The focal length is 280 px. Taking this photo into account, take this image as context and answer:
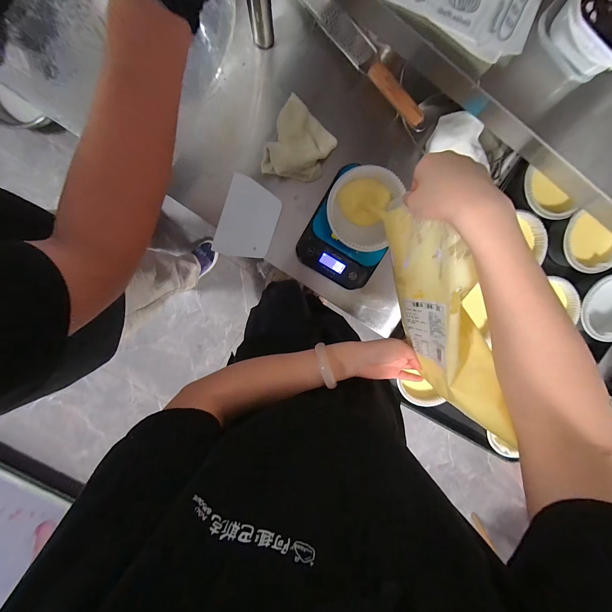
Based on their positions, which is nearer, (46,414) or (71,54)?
(71,54)

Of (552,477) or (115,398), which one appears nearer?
(552,477)

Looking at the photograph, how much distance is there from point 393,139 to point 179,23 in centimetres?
41.8

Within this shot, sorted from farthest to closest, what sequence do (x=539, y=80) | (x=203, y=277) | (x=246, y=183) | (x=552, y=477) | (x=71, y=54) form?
(x=203, y=277)
(x=246, y=183)
(x=539, y=80)
(x=71, y=54)
(x=552, y=477)

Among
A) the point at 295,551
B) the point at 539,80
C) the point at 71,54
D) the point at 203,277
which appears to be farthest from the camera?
the point at 203,277

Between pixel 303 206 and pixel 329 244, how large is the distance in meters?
0.092

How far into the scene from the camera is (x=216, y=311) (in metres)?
1.333

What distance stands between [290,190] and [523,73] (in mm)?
360

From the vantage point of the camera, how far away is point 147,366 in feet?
4.337

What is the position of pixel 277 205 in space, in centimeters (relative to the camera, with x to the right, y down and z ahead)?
(-5.6, -19.4, 53.8)

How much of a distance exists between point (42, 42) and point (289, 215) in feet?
1.188

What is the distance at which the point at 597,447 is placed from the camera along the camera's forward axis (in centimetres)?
21.4

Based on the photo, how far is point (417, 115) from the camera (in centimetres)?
48.0

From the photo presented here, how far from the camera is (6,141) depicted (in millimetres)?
1201

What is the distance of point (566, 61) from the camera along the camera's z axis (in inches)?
12.21

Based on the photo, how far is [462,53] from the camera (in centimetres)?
31.2

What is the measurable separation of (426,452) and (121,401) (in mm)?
1538

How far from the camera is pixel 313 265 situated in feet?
1.826

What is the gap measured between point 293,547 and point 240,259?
47.28 inches

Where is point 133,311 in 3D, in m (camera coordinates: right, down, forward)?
(-0.378, 0.010, 0.610)

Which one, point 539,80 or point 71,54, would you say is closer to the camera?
point 71,54

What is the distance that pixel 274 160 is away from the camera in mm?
503

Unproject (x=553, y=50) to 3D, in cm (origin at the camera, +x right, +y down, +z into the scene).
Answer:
(27.3, -28.3, 30.9)
